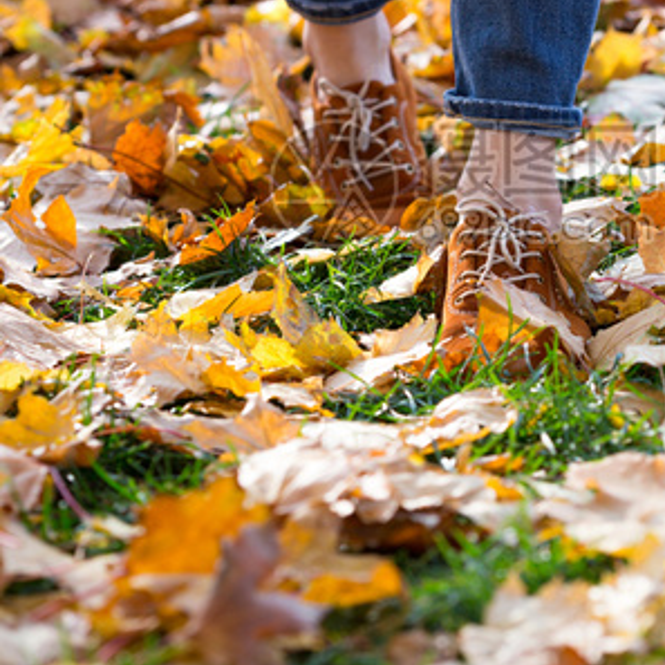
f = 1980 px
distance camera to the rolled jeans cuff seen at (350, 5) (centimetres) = 205.3
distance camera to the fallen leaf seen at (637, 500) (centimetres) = 154.2
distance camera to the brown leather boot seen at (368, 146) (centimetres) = 207.8
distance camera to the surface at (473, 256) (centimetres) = 181.2
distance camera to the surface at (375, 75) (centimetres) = 210.1
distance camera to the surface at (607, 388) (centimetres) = 170.4
